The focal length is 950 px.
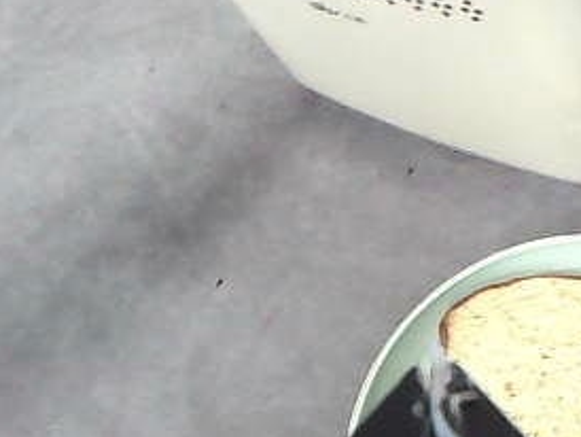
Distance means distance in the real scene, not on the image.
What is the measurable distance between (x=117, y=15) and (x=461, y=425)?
0.633 meters

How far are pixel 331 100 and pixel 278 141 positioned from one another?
0.129ft

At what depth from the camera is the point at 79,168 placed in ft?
2.102

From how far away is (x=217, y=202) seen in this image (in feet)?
1.873

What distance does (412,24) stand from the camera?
390mm

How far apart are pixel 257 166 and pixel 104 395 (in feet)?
0.500

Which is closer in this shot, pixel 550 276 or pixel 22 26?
pixel 550 276

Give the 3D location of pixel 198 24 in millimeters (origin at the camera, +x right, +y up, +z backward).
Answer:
(-61, 131, -658)

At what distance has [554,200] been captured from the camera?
1.529 ft

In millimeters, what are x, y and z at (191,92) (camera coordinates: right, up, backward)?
(-62, 81, -628)

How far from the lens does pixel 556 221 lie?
460mm

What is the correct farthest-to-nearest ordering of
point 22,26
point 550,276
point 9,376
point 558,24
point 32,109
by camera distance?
point 22,26
point 32,109
point 9,376
point 550,276
point 558,24

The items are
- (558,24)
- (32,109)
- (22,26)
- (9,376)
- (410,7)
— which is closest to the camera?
(558,24)

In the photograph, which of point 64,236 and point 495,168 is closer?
point 495,168

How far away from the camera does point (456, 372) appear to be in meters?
0.125

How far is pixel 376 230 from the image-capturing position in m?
0.508

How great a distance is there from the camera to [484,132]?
1.468ft

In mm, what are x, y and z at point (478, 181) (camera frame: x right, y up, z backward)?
(98, 19, -493)

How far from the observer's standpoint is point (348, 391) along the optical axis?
470 millimetres

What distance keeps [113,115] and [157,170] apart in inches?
2.65

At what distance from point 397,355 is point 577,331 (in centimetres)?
9.4

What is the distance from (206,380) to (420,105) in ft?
0.600
